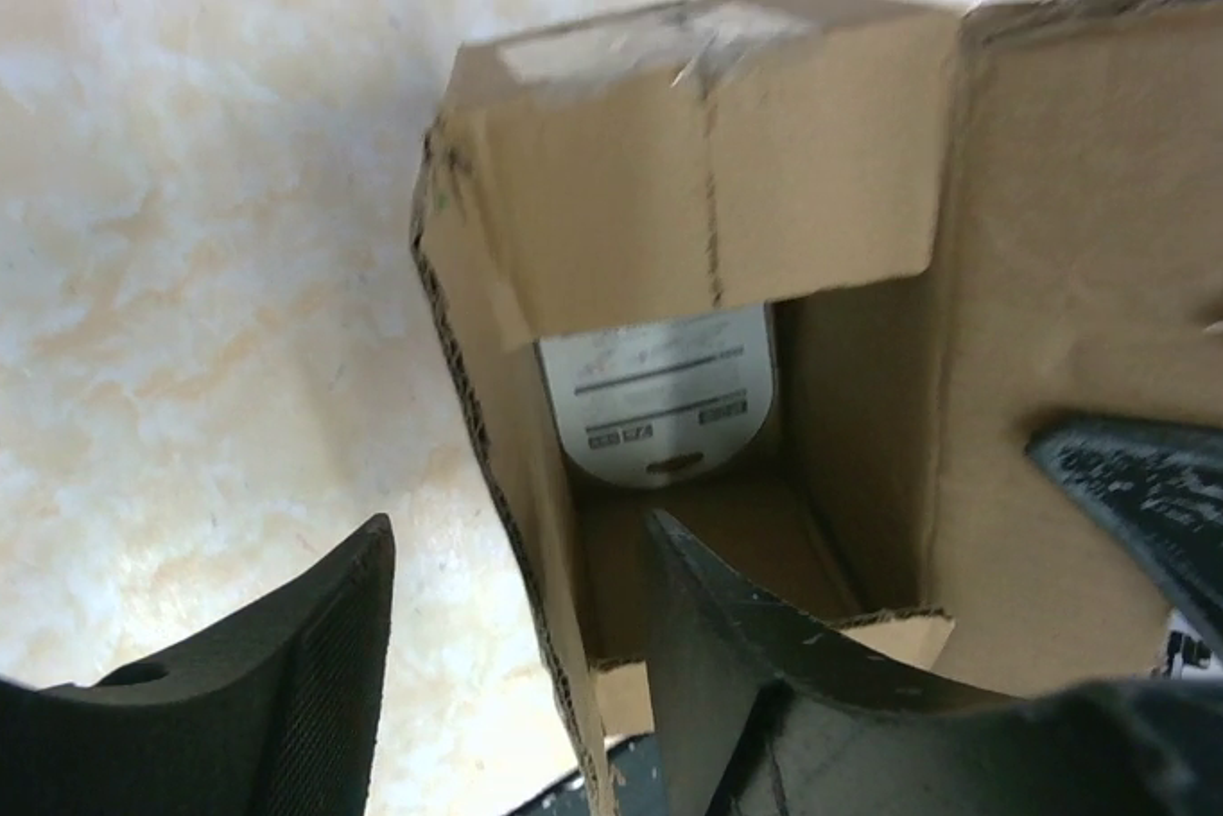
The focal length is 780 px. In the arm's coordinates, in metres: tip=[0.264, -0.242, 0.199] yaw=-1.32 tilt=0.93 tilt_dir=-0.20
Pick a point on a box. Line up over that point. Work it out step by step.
Box: at (933, 176)
Spot straight below the gripper: (291, 450)
Error right in the image ≈ 0.066 m
Error up in the image ≈ 0.066 m
Image right, in the arm's axes = (cos(yaw), sin(yaw)) = (cos(-1.32), sin(-1.32)) = (0.248, -0.969)
Image up, in the arm's axes = (-sin(yaw), cos(yaw)) = (0.969, 0.248)
Move = error right × image right + error up × image up = 0.066 × (0.248, -0.969) + 0.066 × (0.969, 0.248) = (0.080, -0.048) m
Goal = tip + move = (0.264, -0.242) + (0.080, -0.048) = (0.344, -0.290) m
Distance to move = √(0.080² + (-0.048)²) = 0.093 m
Lined up already (within 0.02 m)? 0.093 ≥ 0.02, so no
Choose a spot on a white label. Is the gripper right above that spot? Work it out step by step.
White label: at (657, 384)
Spot straight below the gripper: (291, 450)
Error right in the image ≈ 0.070 m
Error up in the image ≈ 0.027 m
Image right, in the arm's axes = (cos(yaw), sin(yaw)) = (cos(-1.32), sin(-1.32)) = (0.248, -0.969)
Image up, in the arm's axes = (-sin(yaw), cos(yaw)) = (0.969, 0.248)
Move = error right × image right + error up × image up = 0.070 × (0.248, -0.969) + 0.027 × (0.969, 0.248) = (0.044, -0.061) m
Goal = tip + move = (0.264, -0.242) + (0.044, -0.061) = (0.308, -0.303) m
Distance to move = √(0.044² + (-0.061)²) = 0.075 m
Lined up (within 0.02 m)? 0.075 ≥ 0.02, so no
